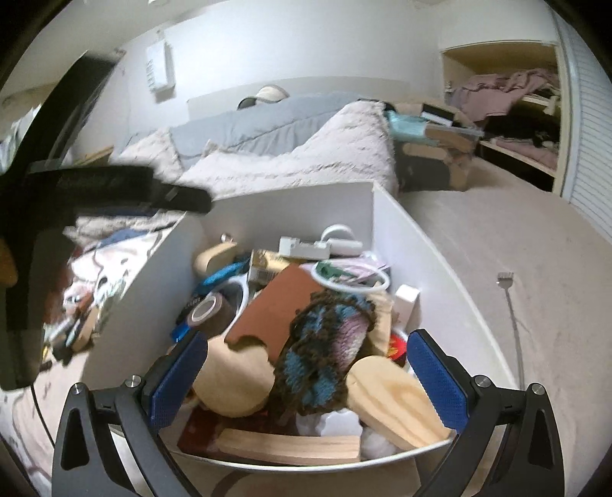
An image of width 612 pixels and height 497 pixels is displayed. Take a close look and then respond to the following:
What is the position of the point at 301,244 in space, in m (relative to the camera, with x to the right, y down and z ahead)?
(-0.008, -0.022, 0.278)

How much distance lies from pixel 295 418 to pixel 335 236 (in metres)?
0.25

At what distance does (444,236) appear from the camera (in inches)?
15.68

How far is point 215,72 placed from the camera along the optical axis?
80.9cm

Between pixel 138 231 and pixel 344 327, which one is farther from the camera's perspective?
pixel 138 231

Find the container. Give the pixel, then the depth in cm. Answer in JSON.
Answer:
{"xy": [383, 214], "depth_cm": 28.4}

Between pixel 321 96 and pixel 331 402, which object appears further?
pixel 321 96

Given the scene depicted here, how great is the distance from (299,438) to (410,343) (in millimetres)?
89

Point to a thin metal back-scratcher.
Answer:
(511, 306)

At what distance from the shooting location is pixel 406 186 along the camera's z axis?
0.58 metres

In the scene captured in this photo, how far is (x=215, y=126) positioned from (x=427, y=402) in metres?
0.97

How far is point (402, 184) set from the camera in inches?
22.64

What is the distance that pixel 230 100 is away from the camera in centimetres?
91.4

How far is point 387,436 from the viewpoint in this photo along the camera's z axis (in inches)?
4.68

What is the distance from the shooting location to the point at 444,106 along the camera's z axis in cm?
78.1

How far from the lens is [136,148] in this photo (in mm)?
629

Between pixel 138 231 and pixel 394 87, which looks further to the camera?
pixel 394 87

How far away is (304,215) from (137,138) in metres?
0.95

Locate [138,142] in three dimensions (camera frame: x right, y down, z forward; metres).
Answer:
(-0.657, -0.465, 0.645)
